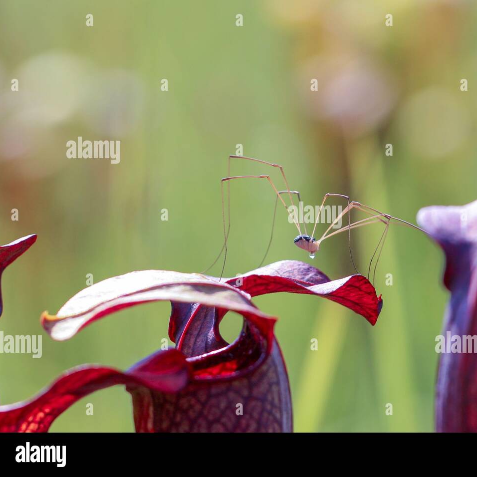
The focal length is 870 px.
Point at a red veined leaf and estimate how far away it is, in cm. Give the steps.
Pixel: (210, 359)
Endpoints: (52, 336), (373, 321)
Span in pixels = sqrt((373 - 52)^2 + (336 - 321)^2) = 321 px
Actual span ≈ 6.4 cm
Distance from the camera = focal length * actual span / span in pixels = 870 * 6.4 / 321 = 17.3 cm
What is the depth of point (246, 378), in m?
0.174
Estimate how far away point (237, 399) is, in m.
0.173
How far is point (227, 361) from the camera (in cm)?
18.4
